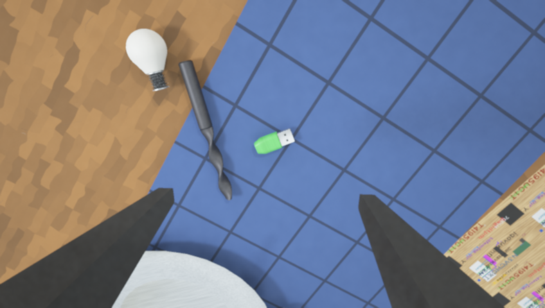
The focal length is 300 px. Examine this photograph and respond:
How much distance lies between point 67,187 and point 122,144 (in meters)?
0.075

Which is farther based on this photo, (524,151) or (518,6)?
(524,151)

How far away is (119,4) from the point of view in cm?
23.2

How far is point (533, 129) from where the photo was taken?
0.840 ft

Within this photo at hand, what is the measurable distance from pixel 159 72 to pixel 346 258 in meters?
0.249

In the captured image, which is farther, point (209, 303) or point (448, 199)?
point (209, 303)

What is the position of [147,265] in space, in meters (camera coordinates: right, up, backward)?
(-0.125, -0.113, -0.296)

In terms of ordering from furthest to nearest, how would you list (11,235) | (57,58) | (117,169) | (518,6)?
1. (11,235)
2. (117,169)
3. (57,58)
4. (518,6)

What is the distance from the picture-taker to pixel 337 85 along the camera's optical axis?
24.7cm

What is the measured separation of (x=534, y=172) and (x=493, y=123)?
6.8 cm

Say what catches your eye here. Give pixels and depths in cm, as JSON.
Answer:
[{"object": "USB stick", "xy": [274, 141], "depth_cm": 25.4}, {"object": "bulb", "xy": [148, 55], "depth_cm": 21.8}]

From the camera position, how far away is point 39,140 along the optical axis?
271 millimetres

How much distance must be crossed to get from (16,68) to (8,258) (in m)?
0.208

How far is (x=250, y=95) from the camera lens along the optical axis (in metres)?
0.251

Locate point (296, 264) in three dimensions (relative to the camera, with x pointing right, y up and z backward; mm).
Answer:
(25, -116, -308)

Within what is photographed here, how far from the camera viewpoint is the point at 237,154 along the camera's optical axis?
269 mm

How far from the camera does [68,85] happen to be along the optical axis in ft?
0.832

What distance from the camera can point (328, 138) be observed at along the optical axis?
26.2 cm
